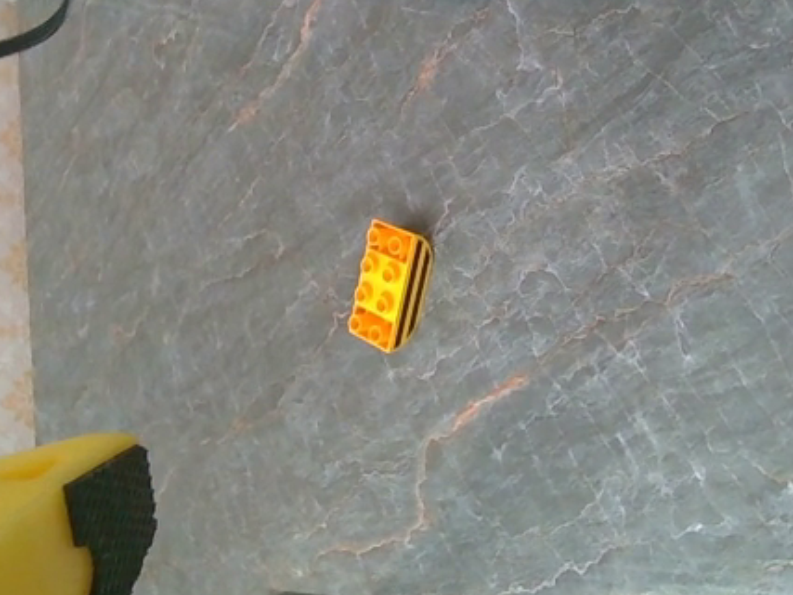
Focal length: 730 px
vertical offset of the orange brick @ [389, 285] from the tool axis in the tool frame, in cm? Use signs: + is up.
-14
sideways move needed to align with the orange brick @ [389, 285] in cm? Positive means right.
-5
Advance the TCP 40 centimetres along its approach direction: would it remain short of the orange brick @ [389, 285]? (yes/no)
no
